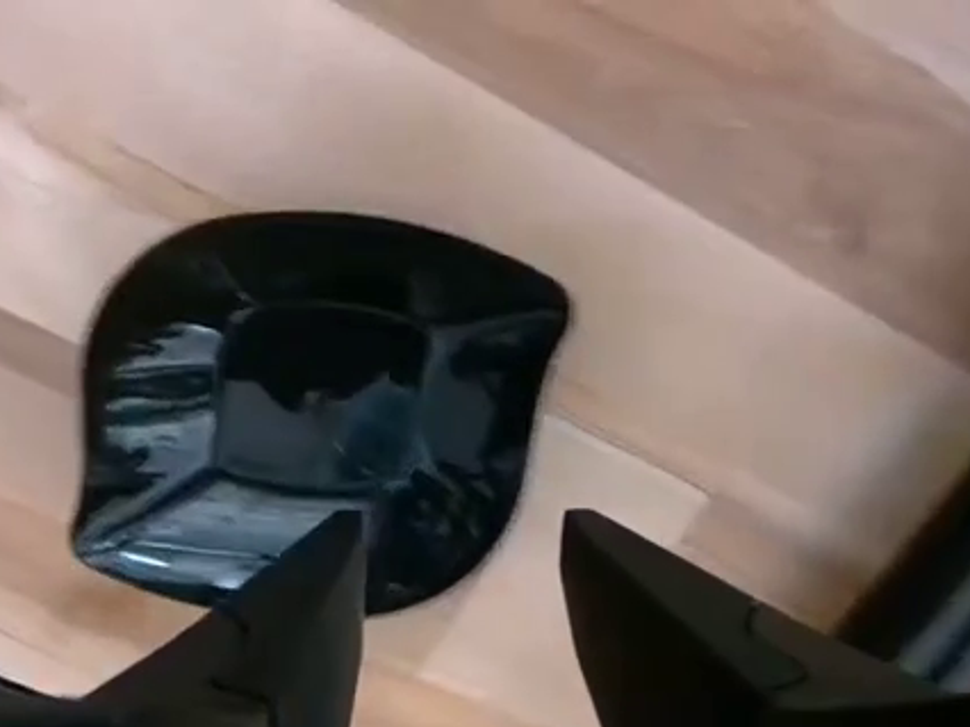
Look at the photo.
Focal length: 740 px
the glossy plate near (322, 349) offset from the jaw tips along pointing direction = 55 millimetres
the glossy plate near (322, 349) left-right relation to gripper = Left
